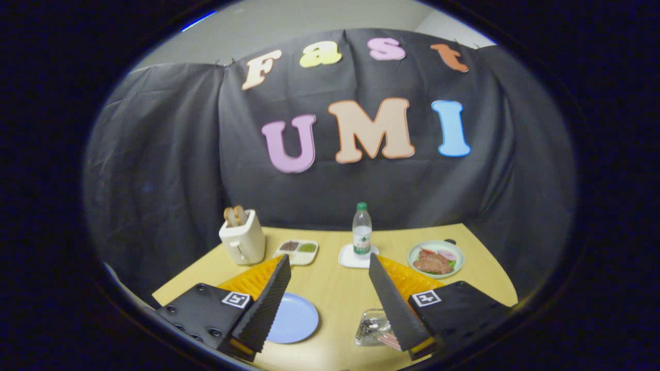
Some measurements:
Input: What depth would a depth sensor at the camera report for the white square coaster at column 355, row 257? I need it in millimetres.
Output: 545
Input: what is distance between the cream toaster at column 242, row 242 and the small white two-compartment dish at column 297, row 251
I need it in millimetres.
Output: 215
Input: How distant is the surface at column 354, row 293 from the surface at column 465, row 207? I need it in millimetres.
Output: 658
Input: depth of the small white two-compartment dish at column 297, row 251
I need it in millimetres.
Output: 601
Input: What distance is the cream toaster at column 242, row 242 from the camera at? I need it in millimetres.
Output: 494
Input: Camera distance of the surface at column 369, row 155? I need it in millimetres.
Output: 677
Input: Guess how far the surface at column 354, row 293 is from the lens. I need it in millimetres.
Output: 387
